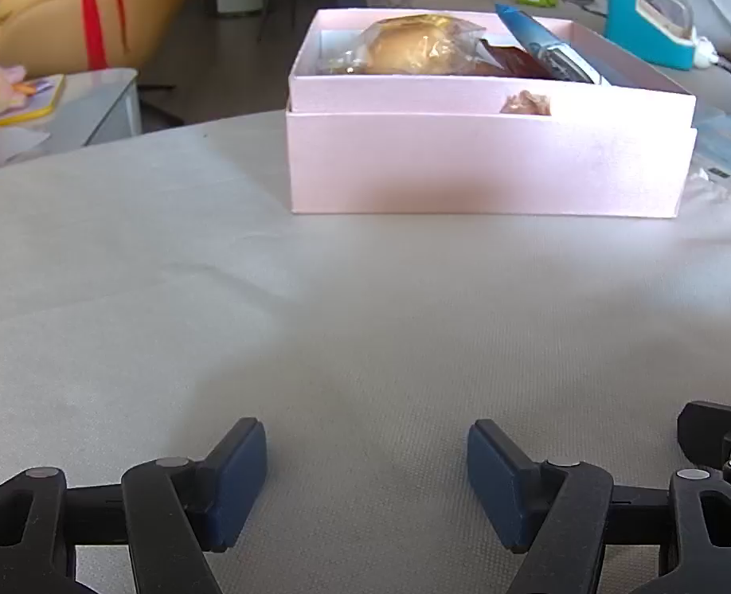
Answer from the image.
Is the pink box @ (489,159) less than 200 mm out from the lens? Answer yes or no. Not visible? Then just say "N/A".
No.
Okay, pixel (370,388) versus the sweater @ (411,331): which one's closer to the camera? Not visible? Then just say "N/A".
N/A
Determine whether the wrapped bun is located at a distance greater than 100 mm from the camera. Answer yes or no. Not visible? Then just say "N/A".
Yes.
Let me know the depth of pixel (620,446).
165 mm.
